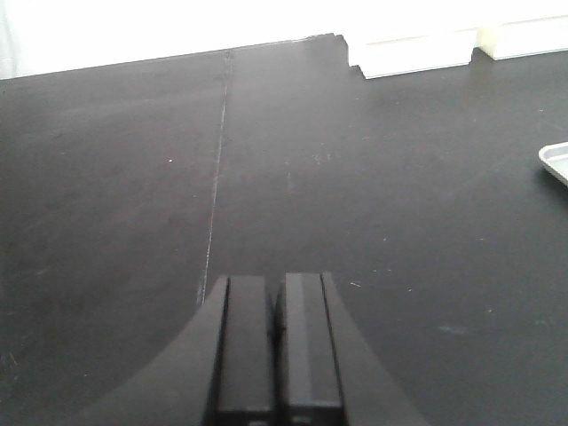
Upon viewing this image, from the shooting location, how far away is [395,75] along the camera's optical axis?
55.1 cm

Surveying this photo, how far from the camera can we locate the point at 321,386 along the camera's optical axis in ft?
0.24

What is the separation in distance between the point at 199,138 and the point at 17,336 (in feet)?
0.88

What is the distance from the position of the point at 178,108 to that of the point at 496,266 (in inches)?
16.33

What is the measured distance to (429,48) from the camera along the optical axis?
52.7cm

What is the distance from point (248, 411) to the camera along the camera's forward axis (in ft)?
0.24

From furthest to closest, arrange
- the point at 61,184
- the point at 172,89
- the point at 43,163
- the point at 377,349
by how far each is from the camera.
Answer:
the point at 172,89, the point at 43,163, the point at 61,184, the point at 377,349

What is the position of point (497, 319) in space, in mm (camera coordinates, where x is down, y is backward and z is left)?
(73, -255, -129)

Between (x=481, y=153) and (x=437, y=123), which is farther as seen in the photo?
(x=437, y=123)

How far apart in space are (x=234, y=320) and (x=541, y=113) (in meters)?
0.45

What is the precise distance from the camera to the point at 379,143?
42.8cm

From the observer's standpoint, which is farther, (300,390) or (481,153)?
(481,153)

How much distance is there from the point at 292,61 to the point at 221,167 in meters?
0.28

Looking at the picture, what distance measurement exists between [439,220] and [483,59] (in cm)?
32.0

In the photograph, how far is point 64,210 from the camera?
1.318 ft

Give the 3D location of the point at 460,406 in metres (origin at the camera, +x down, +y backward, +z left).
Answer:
(0.105, -0.218, -0.092)

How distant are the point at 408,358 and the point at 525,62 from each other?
440 millimetres

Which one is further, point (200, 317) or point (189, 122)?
point (189, 122)

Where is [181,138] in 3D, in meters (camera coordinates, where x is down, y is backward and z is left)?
(-0.062, -0.493, 0.105)

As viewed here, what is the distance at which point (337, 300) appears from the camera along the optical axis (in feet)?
0.33

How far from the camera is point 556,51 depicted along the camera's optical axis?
540 millimetres

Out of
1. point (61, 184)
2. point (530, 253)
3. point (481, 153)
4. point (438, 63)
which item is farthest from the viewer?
point (438, 63)

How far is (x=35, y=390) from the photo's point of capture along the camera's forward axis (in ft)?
0.83
